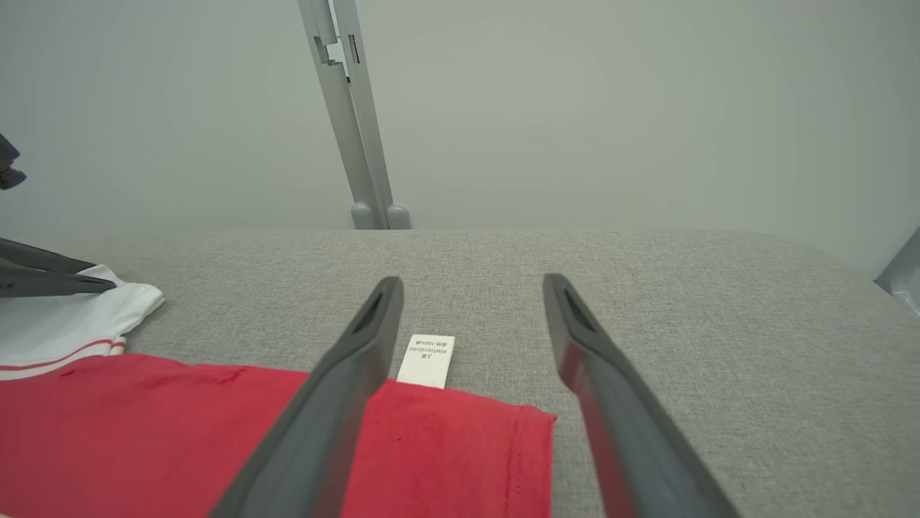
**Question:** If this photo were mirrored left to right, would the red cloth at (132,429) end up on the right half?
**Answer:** Yes.

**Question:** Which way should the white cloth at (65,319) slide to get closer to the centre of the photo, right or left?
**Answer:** Right.

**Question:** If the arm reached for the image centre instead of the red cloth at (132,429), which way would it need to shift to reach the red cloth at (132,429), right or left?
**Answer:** Left.

